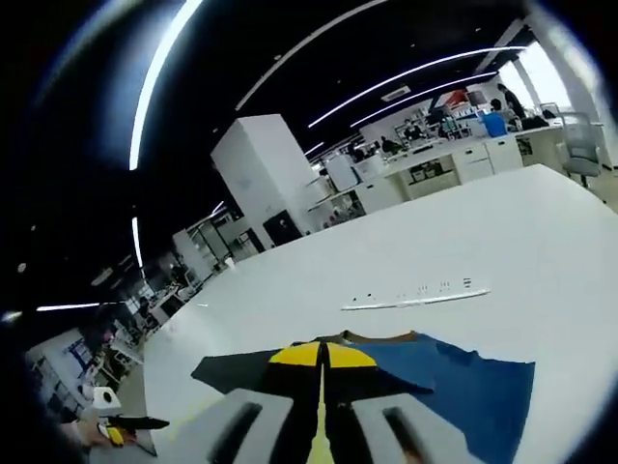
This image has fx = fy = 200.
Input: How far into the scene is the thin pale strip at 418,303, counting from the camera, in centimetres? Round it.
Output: Depth: 31 centimetres.
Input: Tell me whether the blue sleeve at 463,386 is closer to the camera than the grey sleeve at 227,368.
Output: yes
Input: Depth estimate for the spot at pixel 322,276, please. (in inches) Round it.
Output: I'd estimate 24 inches.
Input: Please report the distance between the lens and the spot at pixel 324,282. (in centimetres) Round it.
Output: Looks like 57 centimetres.
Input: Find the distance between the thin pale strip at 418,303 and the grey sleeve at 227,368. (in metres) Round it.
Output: approx 0.44 metres
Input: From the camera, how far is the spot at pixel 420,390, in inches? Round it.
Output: I'd say 6 inches.
